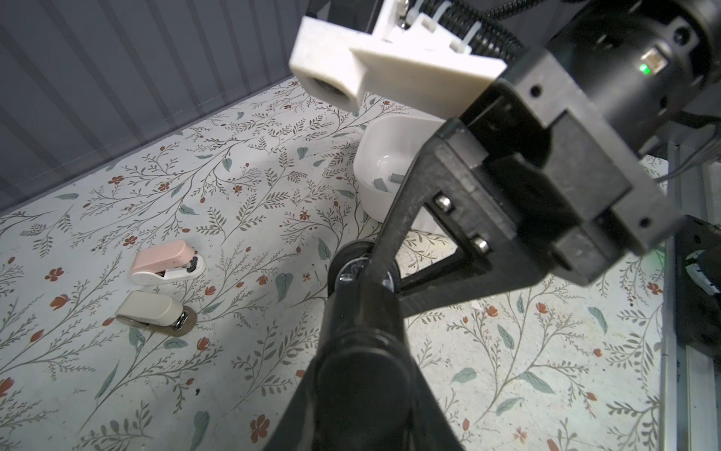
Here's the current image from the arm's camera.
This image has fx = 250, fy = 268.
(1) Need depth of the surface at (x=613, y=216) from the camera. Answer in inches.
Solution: 2.9 in
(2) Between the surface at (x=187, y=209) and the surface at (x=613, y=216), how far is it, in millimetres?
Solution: 415 mm
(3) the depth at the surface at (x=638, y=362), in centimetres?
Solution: 24.9 cm
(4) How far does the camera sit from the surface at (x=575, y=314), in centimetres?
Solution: 27.6 cm
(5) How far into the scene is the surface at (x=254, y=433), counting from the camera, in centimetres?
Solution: 21.0 cm
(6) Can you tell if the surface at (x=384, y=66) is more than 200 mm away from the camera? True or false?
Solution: False
